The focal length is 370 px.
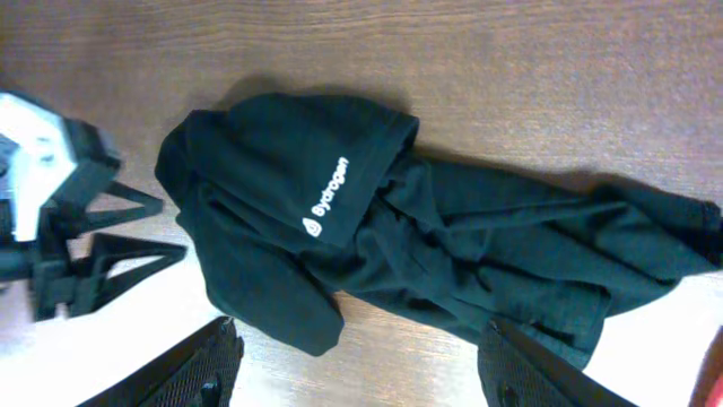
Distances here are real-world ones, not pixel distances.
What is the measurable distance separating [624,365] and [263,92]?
1.302ft

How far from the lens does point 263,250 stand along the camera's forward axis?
1.043 ft

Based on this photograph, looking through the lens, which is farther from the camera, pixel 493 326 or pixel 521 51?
pixel 521 51

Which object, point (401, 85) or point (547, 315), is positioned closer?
point (547, 315)

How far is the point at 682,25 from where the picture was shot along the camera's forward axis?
0.858 ft

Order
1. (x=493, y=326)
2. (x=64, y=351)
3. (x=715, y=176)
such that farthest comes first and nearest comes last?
1. (x=64, y=351)
2. (x=715, y=176)
3. (x=493, y=326)

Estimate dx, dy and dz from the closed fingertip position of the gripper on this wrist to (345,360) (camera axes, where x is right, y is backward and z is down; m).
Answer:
(-0.013, -0.272, 0.123)

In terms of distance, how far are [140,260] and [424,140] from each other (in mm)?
288

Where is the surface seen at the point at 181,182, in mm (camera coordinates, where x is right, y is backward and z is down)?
(-165, -340, -19)

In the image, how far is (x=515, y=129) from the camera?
29.9cm

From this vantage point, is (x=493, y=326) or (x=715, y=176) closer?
(x=493, y=326)

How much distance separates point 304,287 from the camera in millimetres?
325

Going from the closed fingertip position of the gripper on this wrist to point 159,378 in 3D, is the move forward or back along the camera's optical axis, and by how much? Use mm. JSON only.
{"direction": "back", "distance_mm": 33}

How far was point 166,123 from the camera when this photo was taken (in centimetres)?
38.3

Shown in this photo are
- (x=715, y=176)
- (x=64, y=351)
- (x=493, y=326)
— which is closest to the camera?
(x=493, y=326)

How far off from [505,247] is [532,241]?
0.021 meters

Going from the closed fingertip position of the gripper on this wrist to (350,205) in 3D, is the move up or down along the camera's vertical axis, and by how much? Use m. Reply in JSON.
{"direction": "up", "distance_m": 0.033}

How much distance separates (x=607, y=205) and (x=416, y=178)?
14.5 centimetres

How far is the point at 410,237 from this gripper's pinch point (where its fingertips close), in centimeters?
20.3

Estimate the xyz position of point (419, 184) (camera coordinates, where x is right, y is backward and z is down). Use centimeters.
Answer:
(4.7, -27.9, -1.4)

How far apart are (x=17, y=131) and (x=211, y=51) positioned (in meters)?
0.179

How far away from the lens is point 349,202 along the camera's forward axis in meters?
0.288

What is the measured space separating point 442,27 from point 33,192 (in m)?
0.321

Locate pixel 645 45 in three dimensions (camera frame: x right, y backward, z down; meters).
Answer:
(0.213, -0.269, -0.116)

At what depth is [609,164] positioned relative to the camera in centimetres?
28.4

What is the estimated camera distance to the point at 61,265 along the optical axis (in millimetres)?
240

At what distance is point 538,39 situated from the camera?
28.6cm
